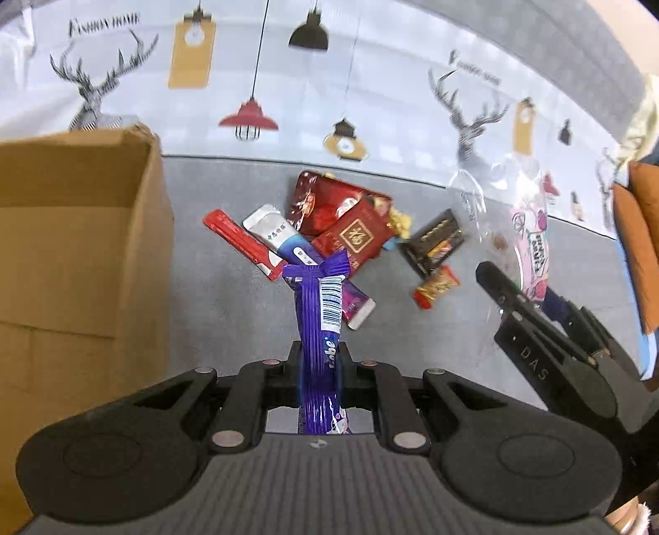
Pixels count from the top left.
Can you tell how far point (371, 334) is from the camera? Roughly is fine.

317 millimeters

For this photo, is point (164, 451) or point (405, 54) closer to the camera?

point (164, 451)

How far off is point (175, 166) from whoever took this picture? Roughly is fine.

322 millimeters

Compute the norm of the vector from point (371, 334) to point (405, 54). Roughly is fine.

389 millimeters

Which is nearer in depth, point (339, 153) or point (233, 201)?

point (233, 201)

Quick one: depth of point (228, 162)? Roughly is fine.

343 millimeters

